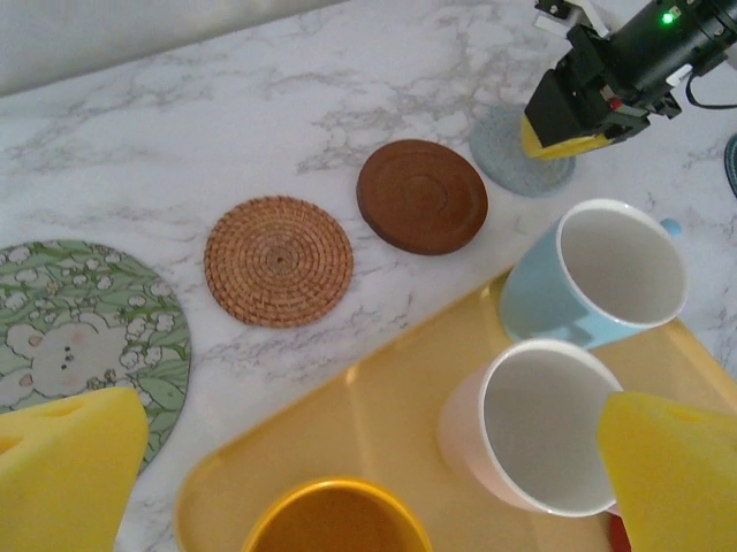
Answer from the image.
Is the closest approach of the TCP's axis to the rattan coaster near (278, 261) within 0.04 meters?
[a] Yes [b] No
[b] No
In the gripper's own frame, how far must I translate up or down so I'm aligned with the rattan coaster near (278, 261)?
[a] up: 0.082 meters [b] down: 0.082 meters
[b] down: 0.082 meters
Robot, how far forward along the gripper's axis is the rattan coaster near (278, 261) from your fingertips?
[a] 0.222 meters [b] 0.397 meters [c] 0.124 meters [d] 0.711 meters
[a] 0.222 meters
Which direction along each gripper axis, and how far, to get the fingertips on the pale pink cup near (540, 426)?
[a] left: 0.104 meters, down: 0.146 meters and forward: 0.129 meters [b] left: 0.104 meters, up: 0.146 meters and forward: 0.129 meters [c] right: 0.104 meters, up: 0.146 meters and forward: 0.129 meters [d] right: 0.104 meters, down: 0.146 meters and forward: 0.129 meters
[d] right: 0.104 meters, down: 0.146 meters and forward: 0.129 meters
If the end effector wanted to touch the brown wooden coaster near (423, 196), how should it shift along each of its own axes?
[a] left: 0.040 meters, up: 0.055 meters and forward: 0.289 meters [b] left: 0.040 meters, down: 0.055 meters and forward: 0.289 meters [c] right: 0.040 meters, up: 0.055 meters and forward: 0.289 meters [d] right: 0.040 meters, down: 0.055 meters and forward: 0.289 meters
[d] right: 0.040 meters, down: 0.055 meters and forward: 0.289 meters
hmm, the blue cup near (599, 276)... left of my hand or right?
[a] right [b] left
[a] right
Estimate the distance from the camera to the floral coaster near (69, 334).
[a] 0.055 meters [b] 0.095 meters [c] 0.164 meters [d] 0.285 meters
[d] 0.285 meters
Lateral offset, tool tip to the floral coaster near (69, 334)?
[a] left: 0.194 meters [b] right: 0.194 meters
[a] left: 0.194 meters
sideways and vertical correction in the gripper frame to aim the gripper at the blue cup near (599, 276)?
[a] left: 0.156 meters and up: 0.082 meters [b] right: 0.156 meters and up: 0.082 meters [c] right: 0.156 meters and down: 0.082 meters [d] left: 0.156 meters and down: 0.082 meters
[c] right: 0.156 meters and down: 0.082 meters
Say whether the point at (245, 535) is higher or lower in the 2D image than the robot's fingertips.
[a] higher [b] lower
[b] lower
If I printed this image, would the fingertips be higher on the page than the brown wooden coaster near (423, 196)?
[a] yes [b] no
[b] no
